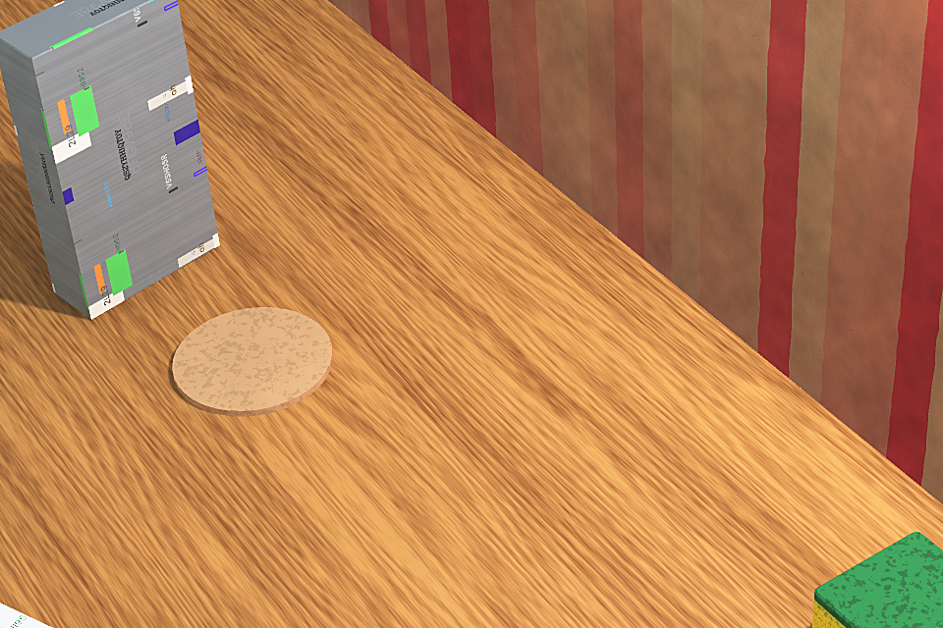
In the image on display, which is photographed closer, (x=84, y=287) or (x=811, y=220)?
(x=84, y=287)

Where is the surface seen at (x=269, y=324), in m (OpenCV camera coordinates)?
(-0.114, 0.006, 1.158)

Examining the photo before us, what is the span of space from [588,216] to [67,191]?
30.8 centimetres

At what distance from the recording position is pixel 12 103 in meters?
1.111

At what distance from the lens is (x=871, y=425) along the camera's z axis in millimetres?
1502

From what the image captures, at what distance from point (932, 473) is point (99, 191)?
647mm

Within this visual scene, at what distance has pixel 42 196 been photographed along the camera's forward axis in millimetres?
1142

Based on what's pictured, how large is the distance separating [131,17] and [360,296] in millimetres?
206

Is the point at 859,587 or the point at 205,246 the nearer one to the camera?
the point at 859,587

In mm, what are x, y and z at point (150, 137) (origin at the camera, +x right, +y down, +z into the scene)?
(-179, -98, 1148)

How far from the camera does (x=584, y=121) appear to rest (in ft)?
5.571

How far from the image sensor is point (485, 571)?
100.5 centimetres

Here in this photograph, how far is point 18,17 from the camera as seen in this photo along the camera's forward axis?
4.751 feet

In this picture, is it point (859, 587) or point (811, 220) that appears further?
point (811, 220)

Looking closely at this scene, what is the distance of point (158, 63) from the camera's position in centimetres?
112.8

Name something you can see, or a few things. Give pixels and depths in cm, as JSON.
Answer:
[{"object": "coaster", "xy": [252, 361], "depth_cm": 113.3}]

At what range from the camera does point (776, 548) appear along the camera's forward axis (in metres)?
1.005

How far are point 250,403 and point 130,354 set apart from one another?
0.291 ft
